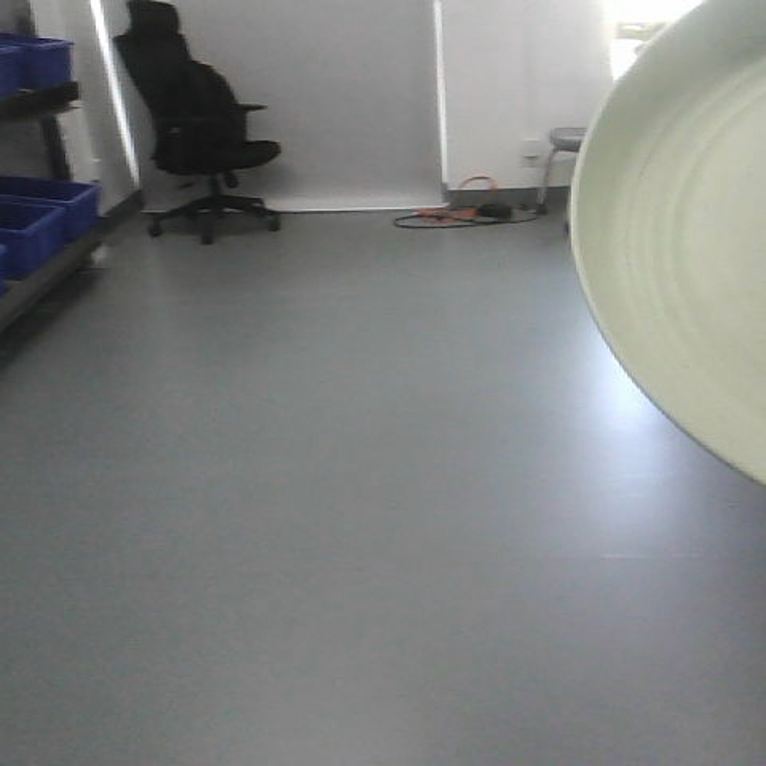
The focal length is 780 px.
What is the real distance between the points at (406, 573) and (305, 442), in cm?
58.0
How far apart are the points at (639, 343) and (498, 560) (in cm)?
134.6
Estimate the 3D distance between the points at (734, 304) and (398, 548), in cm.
139.1
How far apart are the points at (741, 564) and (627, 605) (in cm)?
26.4
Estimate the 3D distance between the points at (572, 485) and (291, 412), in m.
0.822
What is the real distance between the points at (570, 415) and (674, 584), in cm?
66.2
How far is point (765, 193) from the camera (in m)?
0.262
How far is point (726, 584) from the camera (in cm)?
144.2
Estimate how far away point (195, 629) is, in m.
1.376
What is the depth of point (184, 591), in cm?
147.1
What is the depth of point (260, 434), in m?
2.048
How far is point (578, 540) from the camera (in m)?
1.556
